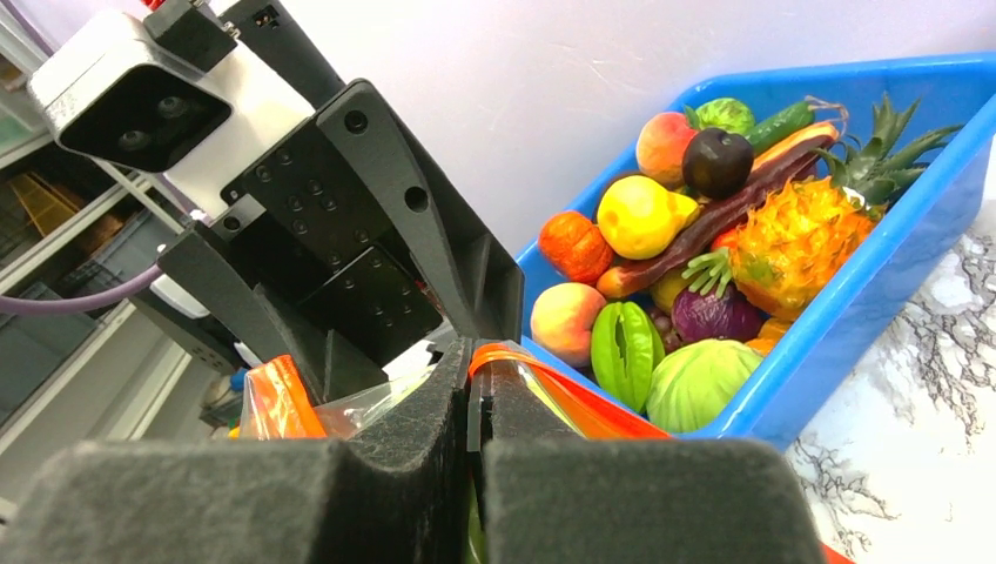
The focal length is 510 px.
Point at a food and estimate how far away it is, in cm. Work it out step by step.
Position in the image: (569, 306)
Edge pixels: (532, 313), (590, 328)
Span in the image = √((590 − 532)² + (328 − 313)²) = 60 px
True span ≈ 5.6 cm
Distance from the camera = focal length × true span ÷ span in the image = 510 × 5.6 ÷ 60 = 47.6 cm
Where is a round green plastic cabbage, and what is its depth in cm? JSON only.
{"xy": [700, 375], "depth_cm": 36.3}
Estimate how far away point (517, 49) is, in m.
0.564
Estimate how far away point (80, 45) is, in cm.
15.0
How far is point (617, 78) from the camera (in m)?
0.584
